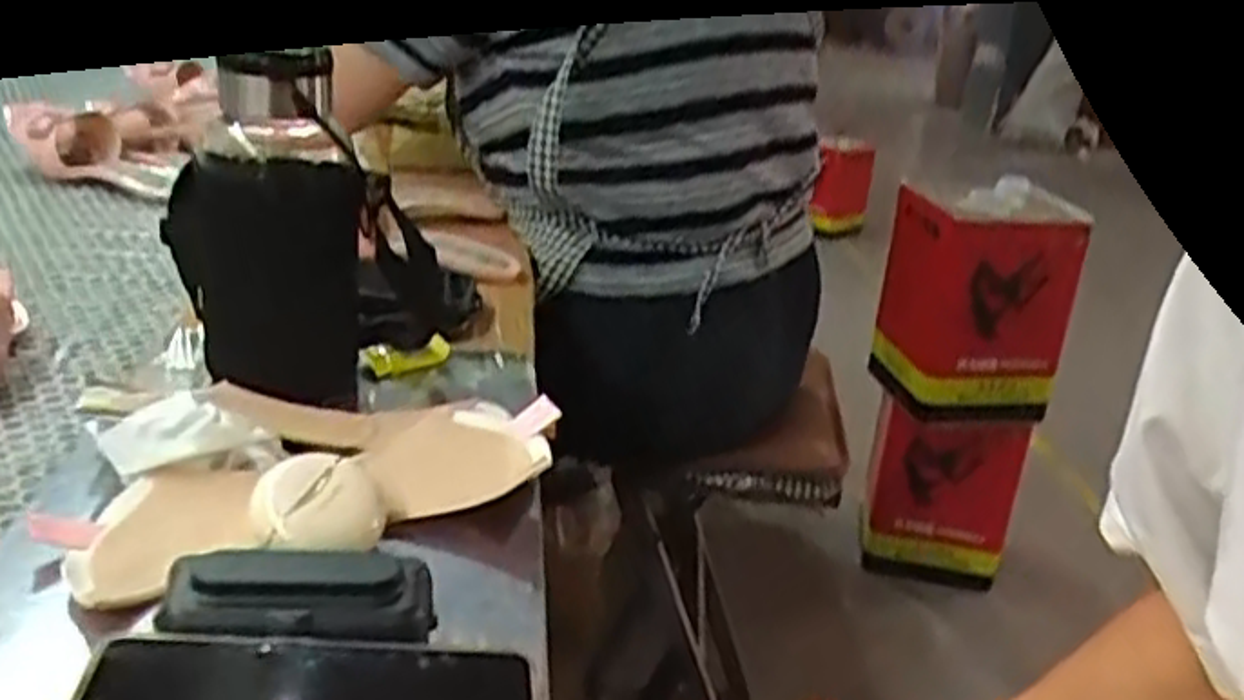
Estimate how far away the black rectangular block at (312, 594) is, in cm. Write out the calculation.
Edge pixels: (164, 594), (433, 598)
True size ~ 11.1 cm
Size in pixels = sqrt((433 - 164)**2 + (598 - 594)**2) = 269 px
Focal length ~ 1090 px
Depth = focal length * true size / size in pixels = 1090 * 11.1 / 269 = 45.0 cm
